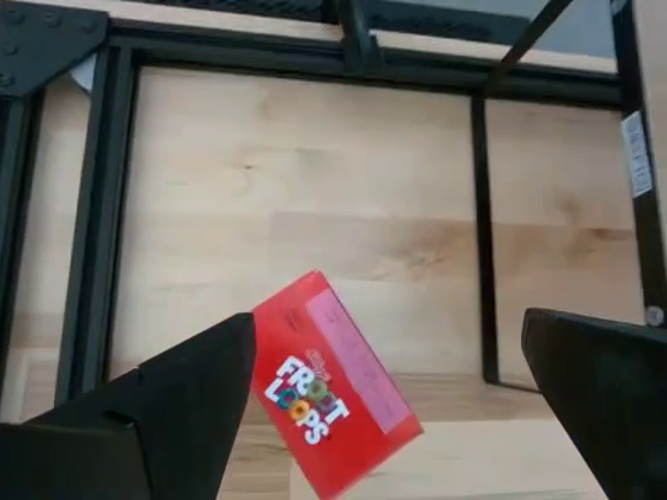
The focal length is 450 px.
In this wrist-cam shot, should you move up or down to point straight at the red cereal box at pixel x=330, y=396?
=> Down.
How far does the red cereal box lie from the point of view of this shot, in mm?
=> Approx. 159 mm.
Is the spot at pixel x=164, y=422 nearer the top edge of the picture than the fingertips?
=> No.
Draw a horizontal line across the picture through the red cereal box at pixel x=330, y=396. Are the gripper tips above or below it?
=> Above.
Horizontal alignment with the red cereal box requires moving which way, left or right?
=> Left.
